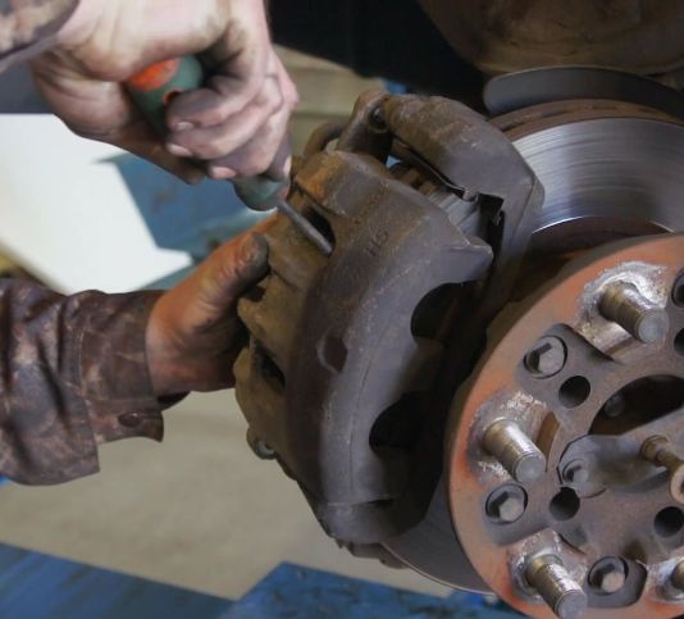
Question: I'd like to know the distance between the screwdriver at <187, 80> and the lug bolt at <634, 313>.
1. 8.5 inches 2. 3.0 inches 3. 5.0 inches 4. 1.7 inches
Answer: 1. 8.5 inches

Question: I'd like to know the distance between the rusty brake caliper at <382, 304> and the spot at pixel <500, 282>.
1. 2.7 inches 2. 0.7 inches 3. 1.4 inches
Answer: 1. 2.7 inches

Question: I'd like to know the distance between the spot at pixel <487, 208> and the spot at pixel <597, 520>.
1. 29.7 inches 2. 6.1 inches 3. 65.1 inches 4. 13.5 inches
Answer: 2. 6.1 inches

Question: What's the camera depth reading for the lug bolt at <634, 313>?
1. 24.4 inches 2. 39.3 inches
Answer: 1. 24.4 inches

Question: How far away does the screwdriver sit from the point where this was shot?
1. 25.0 inches 2. 11.5 inches 3. 54.3 inches 4. 118.2 inches
Answer: 1. 25.0 inches

Question: How far into the scene is the rusty brake caliper, counting from the camera?
1. 24.4 inches 2. 42.3 inches
Answer: 1. 24.4 inches

